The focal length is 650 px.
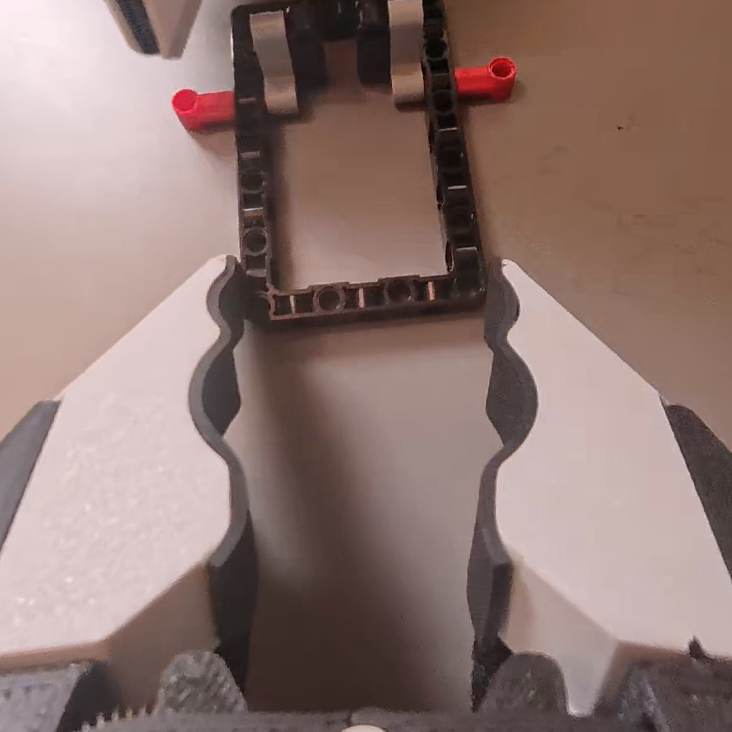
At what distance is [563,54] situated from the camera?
0.552ft

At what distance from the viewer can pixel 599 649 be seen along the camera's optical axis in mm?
65

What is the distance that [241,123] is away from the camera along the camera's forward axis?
0.522ft

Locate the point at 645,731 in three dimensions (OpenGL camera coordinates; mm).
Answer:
(26, -33, -61)

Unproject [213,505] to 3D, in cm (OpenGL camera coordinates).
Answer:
(-1.8, -1.6, -7.8)

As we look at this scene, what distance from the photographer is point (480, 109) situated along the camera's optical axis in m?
0.166

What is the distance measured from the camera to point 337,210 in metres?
0.160

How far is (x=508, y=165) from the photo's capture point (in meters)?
0.162

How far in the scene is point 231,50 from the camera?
0.172 meters

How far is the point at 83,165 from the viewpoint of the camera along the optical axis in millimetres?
165

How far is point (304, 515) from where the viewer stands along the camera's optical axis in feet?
0.475
